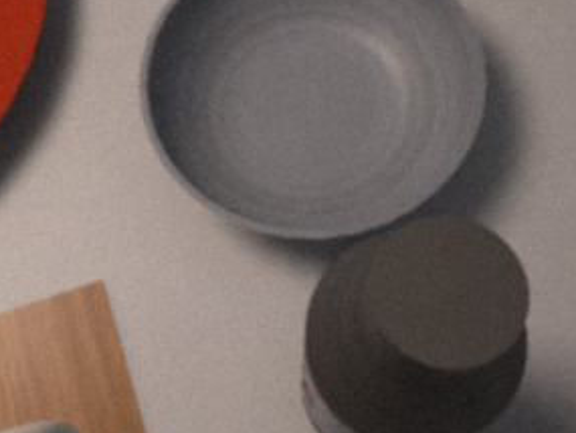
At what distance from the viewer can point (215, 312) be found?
12.23 inches

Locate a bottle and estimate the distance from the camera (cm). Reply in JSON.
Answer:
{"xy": [427, 326], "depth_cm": 15.7}

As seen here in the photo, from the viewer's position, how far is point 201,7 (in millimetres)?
329

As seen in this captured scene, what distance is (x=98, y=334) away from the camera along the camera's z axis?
0.31 m

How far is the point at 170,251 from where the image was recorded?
1.045 ft

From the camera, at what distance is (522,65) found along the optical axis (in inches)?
13.51

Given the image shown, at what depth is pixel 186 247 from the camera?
1.047 feet
